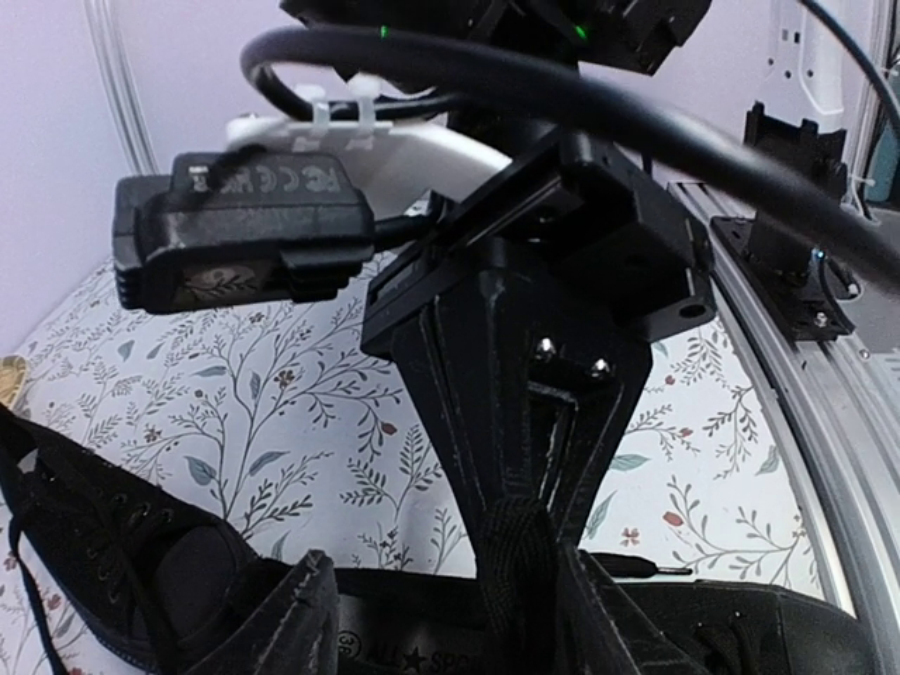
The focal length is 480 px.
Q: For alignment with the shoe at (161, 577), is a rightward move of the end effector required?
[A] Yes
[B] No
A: B
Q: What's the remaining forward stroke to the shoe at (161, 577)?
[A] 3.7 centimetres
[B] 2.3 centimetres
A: A
